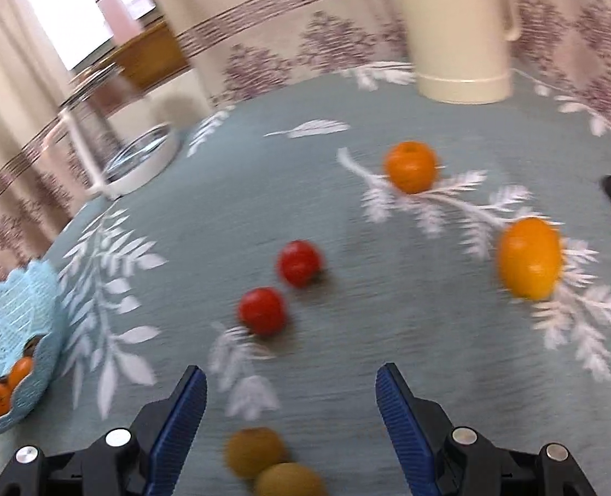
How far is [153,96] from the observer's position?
1.999 ft

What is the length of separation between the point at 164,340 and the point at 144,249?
5.26 inches

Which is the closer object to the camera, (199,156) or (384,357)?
(384,357)

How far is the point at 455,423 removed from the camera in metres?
0.121

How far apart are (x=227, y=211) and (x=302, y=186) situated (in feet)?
0.238

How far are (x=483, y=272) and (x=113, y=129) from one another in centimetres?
51.0

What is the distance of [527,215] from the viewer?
185 mm

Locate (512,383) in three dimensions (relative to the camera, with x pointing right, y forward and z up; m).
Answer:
(0.095, 0.123, -0.058)

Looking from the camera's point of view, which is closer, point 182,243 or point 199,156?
point 182,243

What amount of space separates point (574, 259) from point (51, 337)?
1.225ft

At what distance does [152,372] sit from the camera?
19.8 centimetres

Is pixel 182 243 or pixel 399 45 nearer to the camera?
pixel 182 243

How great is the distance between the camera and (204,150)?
1.443 feet

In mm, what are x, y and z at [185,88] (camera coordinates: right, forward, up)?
(-237, 598, 330)

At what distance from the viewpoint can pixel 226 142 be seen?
0.428 meters

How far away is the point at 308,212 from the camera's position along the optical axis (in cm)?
25.9

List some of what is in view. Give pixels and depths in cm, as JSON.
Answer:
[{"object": "light blue lattice basket", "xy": [16, 305], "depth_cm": 28.5}, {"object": "oval orange fruit", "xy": [529, 255], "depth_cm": 13.5}, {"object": "cream thermos", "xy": [455, 15], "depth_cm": 25.5}]

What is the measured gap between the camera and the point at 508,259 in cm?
14.3
